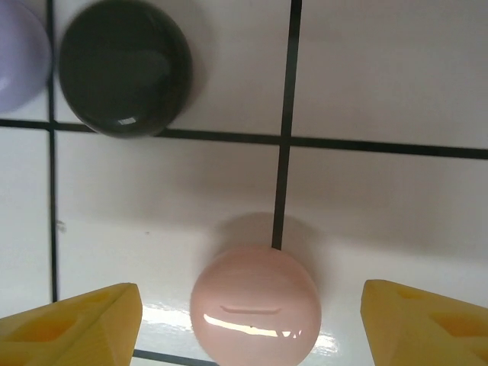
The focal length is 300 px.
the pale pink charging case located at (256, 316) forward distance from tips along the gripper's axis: 0.2 in.
